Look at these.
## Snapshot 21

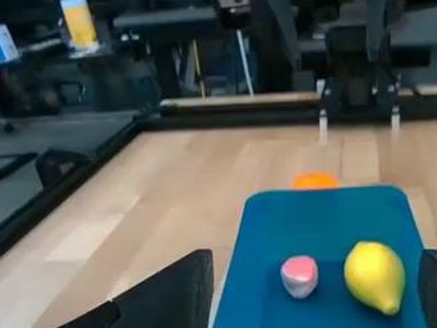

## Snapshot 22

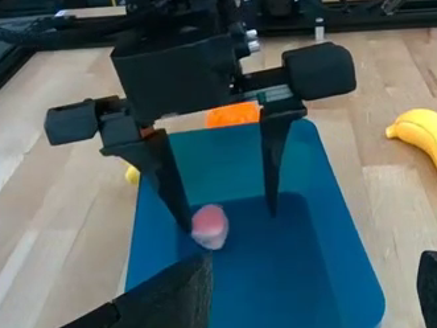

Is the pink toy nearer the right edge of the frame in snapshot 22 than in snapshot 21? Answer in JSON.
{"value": "no"}
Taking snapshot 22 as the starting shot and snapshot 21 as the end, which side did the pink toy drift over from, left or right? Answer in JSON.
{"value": "left"}
